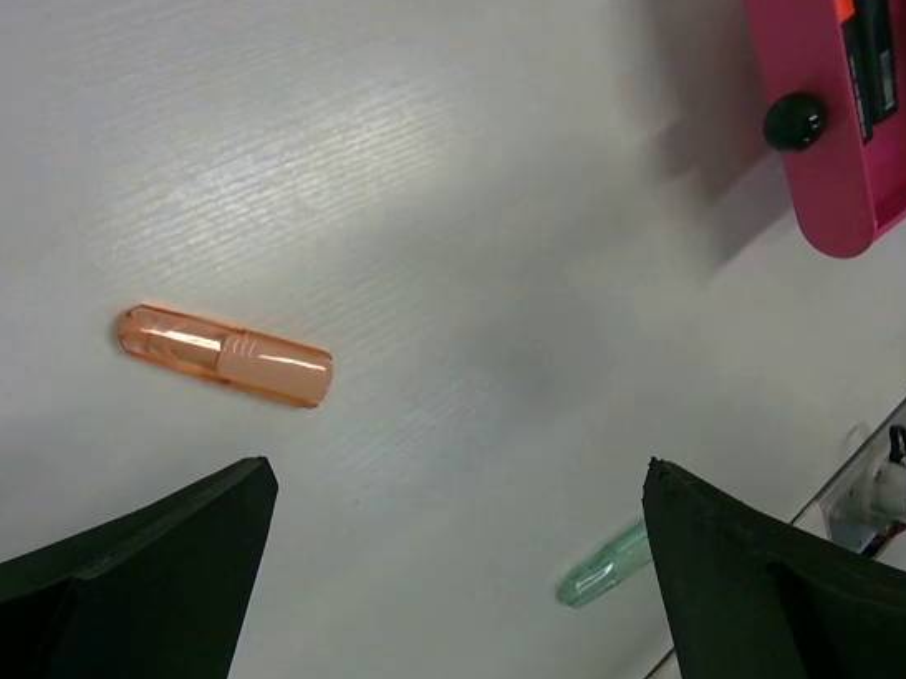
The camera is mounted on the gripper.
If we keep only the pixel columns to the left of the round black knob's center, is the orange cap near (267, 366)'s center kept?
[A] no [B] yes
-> B
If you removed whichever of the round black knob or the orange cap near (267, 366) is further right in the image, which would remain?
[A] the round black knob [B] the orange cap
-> B
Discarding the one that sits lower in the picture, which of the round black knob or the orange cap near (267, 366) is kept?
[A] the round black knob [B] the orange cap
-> A
